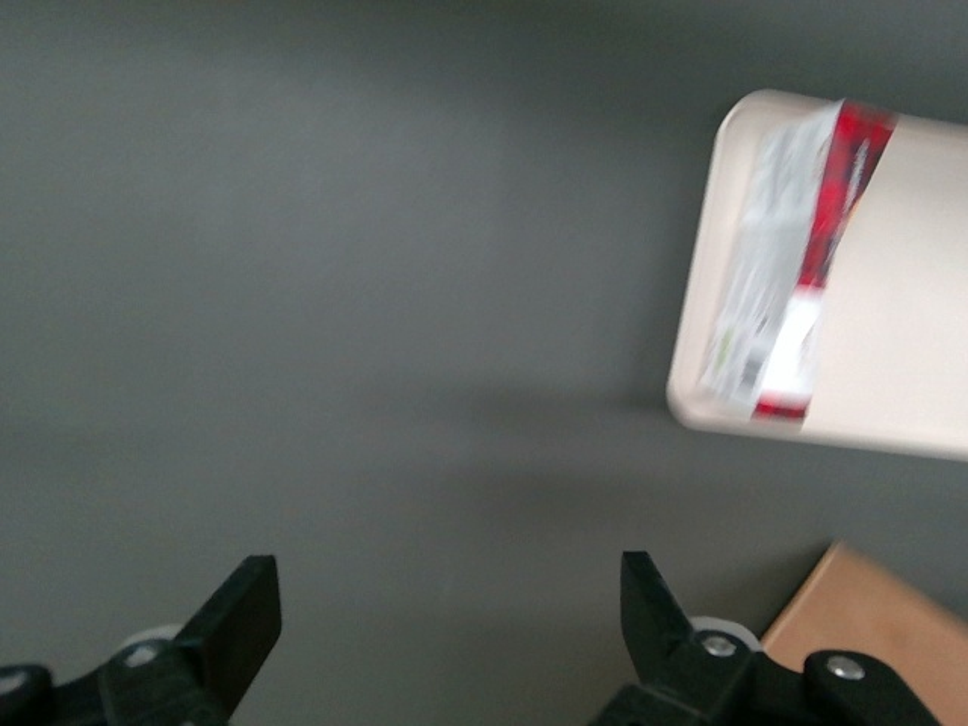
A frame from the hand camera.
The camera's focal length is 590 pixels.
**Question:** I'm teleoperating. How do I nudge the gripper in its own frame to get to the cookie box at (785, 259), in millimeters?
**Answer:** right by 222 mm, up by 88 mm and forward by 262 mm

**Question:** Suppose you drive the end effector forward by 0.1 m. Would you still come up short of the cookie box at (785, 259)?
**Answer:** yes

